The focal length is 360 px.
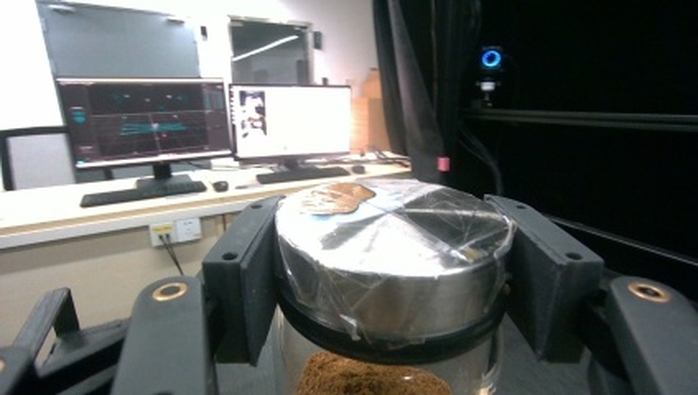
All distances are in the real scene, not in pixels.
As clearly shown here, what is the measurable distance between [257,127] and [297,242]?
1.696 metres

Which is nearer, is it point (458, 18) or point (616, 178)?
point (616, 178)

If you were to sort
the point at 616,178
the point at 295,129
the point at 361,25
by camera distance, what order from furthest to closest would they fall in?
the point at 361,25 > the point at 295,129 > the point at 616,178

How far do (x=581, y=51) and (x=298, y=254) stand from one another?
1328mm

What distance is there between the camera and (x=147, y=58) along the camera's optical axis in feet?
9.766

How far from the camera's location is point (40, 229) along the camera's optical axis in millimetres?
1077

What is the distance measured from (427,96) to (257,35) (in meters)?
2.867

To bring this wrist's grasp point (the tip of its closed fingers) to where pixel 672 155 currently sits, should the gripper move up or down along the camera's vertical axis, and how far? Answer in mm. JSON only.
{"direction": "up", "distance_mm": 114}

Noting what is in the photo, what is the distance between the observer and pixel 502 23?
1304 mm

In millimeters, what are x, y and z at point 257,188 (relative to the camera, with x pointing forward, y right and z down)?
(1485, -371, -37)

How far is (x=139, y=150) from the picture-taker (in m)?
1.466

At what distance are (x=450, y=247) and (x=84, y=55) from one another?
3.584 meters

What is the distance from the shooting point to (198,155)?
5.184 ft

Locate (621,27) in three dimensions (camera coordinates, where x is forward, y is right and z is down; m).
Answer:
(0.977, 0.757, -0.470)

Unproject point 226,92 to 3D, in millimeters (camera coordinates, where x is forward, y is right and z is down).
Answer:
(1581, -535, -463)

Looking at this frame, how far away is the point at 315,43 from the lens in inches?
159.01

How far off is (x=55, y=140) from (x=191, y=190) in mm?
932

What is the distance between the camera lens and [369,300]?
0.206ft

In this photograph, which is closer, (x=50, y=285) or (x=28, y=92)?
(x=50, y=285)

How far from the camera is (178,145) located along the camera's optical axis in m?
1.533

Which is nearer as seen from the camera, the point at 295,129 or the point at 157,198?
the point at 157,198

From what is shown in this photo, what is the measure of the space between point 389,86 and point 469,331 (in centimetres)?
167.2

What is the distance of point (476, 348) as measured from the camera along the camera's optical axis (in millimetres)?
71

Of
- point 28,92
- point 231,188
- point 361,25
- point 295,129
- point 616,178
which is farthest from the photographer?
point 361,25

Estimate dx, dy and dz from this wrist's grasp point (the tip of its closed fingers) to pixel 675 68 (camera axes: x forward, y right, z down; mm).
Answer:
(764, 801, -325)

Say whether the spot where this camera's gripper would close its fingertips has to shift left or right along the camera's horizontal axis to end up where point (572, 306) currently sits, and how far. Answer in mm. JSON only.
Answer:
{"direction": "right", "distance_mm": 33}

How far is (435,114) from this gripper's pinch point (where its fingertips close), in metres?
1.361
